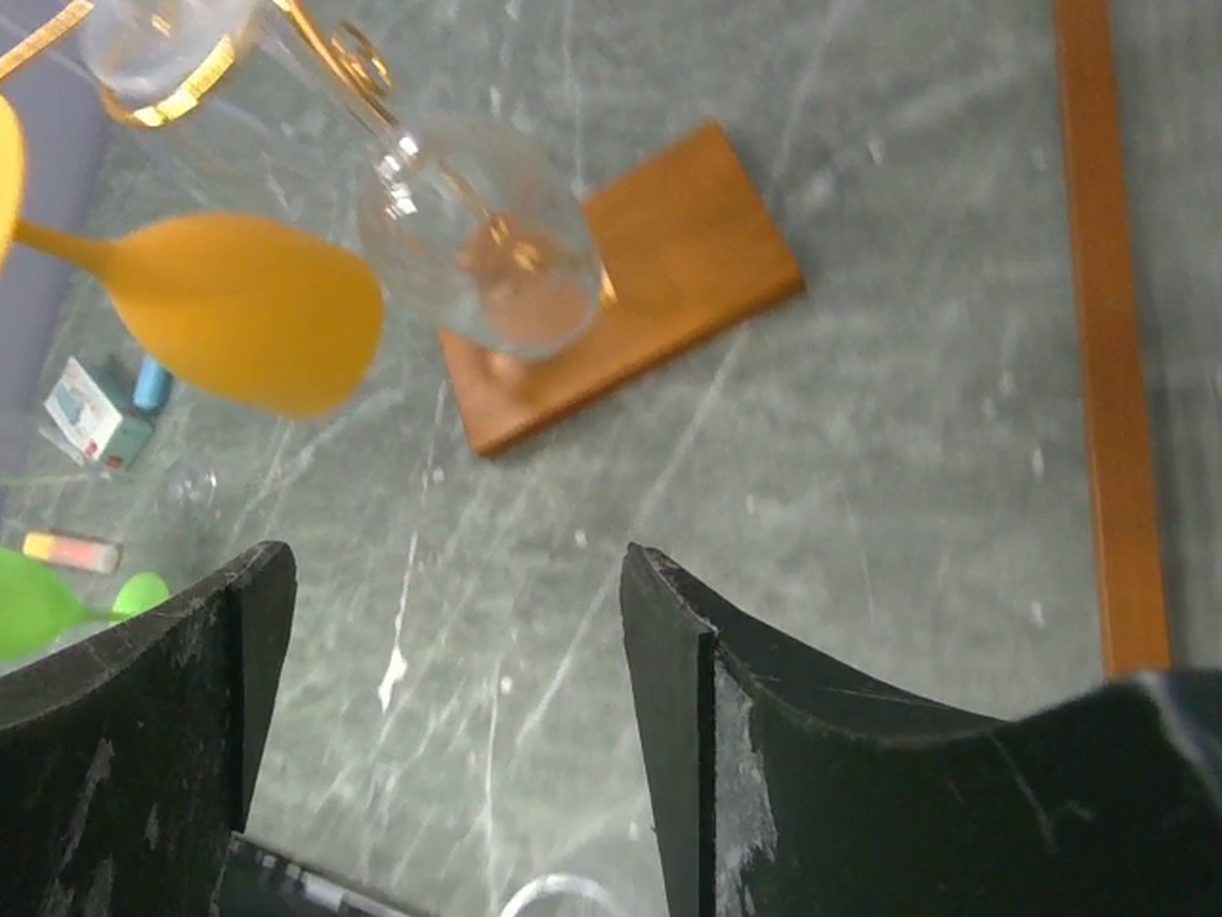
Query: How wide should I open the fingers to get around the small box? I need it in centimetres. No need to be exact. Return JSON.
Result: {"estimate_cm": 6}
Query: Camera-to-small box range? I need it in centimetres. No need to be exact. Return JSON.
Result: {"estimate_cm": 69}
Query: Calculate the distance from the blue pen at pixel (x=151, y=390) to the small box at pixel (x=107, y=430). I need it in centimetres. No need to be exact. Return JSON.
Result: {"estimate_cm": 5}
